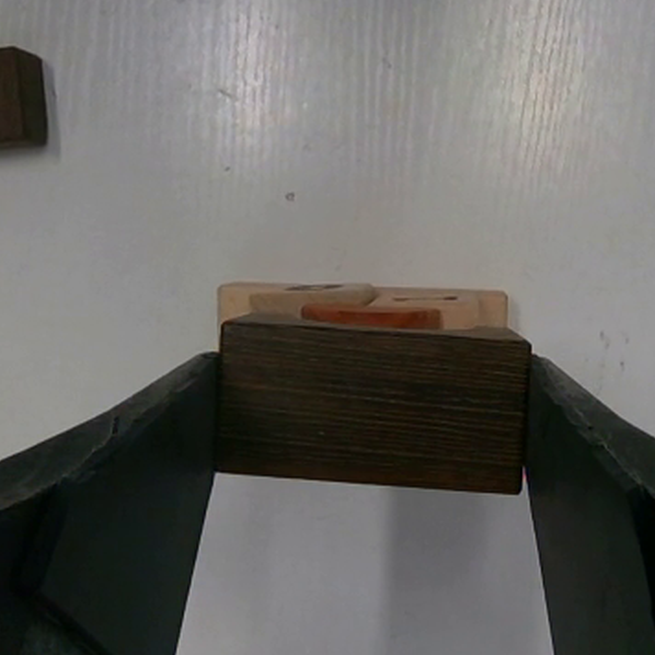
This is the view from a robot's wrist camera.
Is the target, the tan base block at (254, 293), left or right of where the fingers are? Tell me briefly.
Left.
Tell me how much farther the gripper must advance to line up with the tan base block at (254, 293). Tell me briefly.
Estimated 5.8 cm.
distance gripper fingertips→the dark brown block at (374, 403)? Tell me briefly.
I estimate 1.4 cm.
